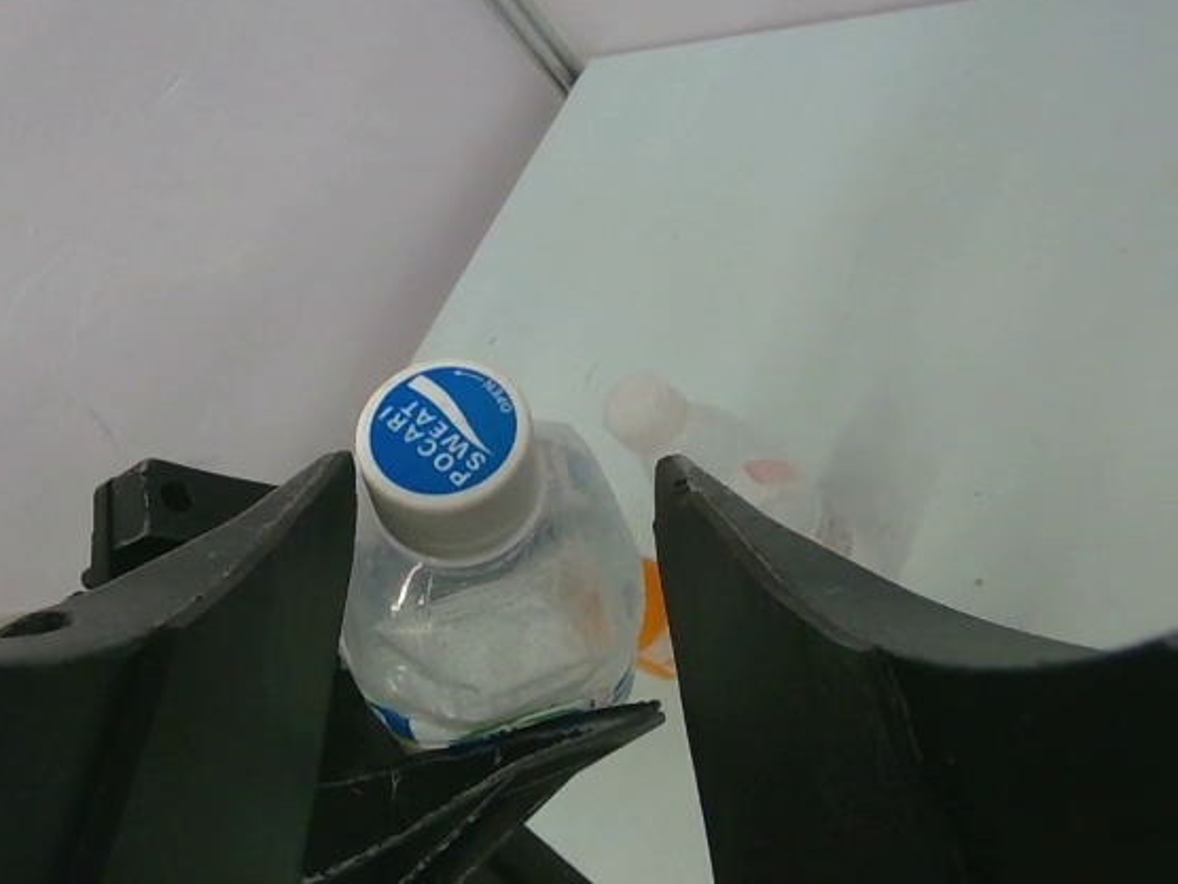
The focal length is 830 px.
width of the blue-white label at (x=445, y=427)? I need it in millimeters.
I'd say 25 millimeters.
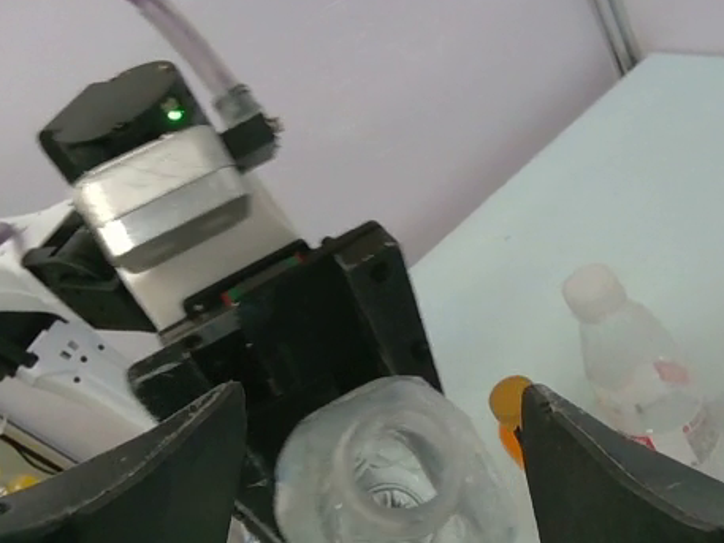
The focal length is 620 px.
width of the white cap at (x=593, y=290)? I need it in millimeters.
I'd say 31 millimeters.
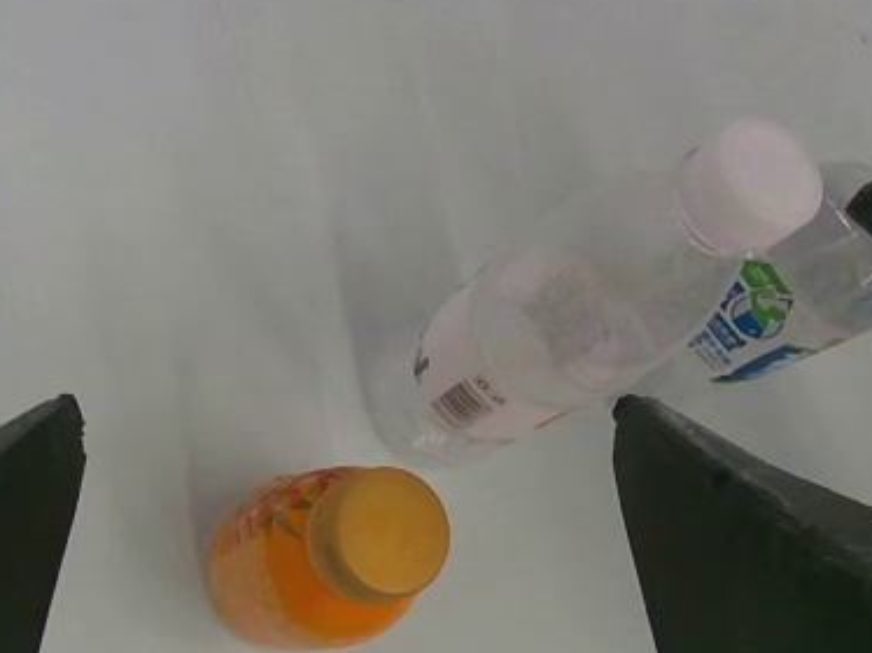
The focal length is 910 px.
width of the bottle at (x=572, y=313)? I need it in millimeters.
I'd say 58 millimeters.
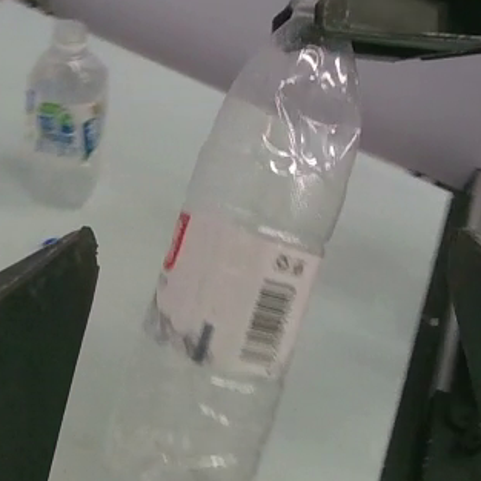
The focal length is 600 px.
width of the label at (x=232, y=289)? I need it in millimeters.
I'd say 60 millimeters.
